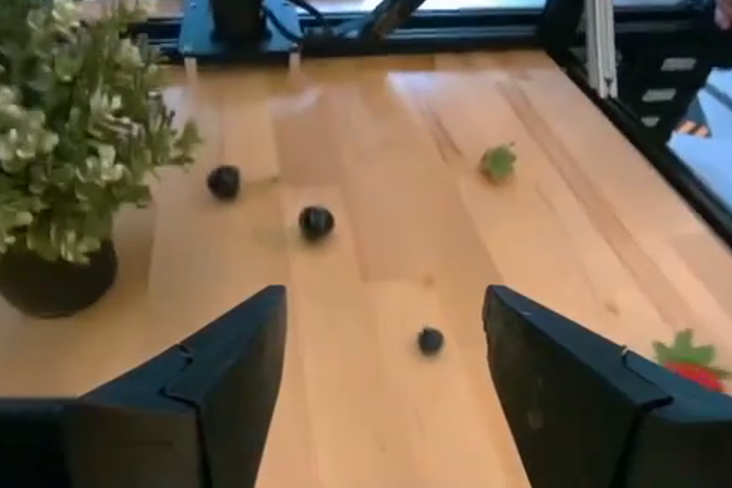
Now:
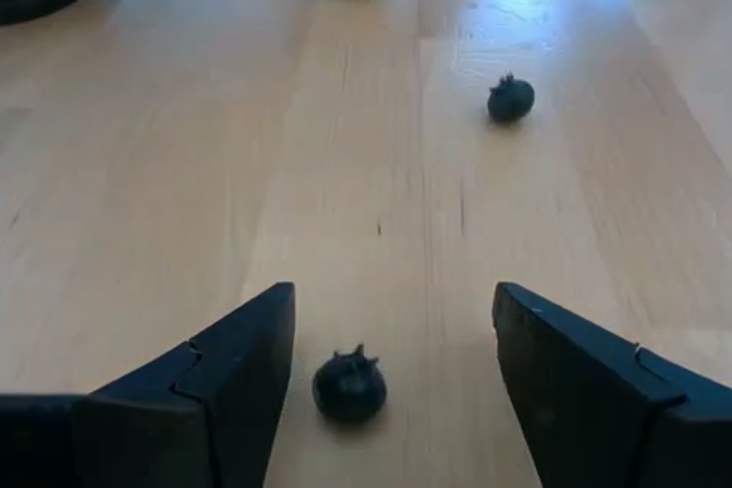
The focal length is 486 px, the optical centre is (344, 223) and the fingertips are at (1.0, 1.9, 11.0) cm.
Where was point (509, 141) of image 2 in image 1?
[433, 367]
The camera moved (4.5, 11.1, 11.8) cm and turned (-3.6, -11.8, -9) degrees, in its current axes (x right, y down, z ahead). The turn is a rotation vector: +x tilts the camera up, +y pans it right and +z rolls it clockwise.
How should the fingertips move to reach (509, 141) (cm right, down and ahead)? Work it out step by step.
Match in image 1: (433, 367)
Lens distortion: small
With the camera's turn undone = (433, 367) rotated by (3.6, 11.8, 9) degrees = (516, 362)
Disparity in y = 362 - 141 = 221 px
Pixels from centre = 362 - 223 = 139 px
Depth = (focal length * move down - pixels from centre * move ahead) / disparity = (486 * 11.1 - 139 * 11.8) / 221 = (5394.6 - 1640.2) / 221 = 3754.4 / 221 = 17.0 cm
Right of the camera = (x - centre x) * depth / focal length = (509 - 344) * 17.0 / 486 = 5.8 cm
Down from the camera = (y - centre y) * depth / focal length = (141 - 223) * 17.0 / 486 = -2.9 cm
From the fingertips = (right, down, depth) - fingertips = (5.8, -2.9, 17.0) - (1.0, 1.9, 11.0) = (4.8, -4.8, 6.0) cm
Between the fingers? no
